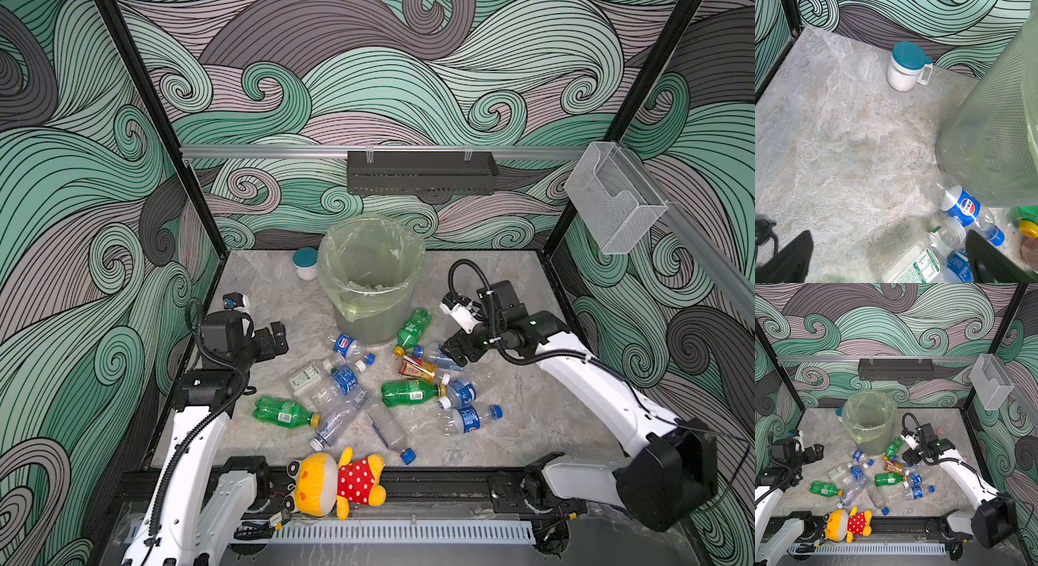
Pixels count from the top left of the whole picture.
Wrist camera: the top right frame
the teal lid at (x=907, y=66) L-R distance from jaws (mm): 47 to the right
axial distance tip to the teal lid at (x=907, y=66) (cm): 34.4
